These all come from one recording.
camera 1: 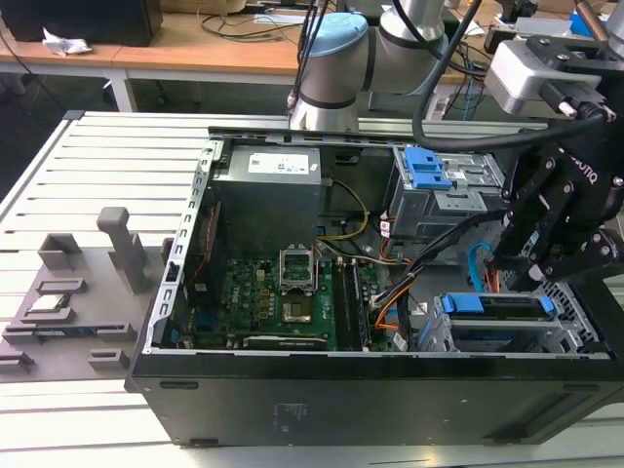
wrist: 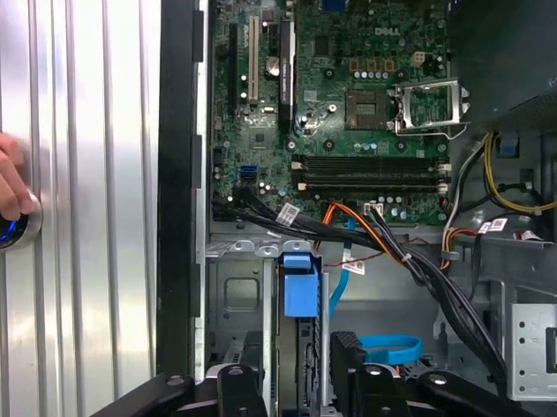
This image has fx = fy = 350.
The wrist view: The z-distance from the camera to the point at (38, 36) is 381 millimetres.
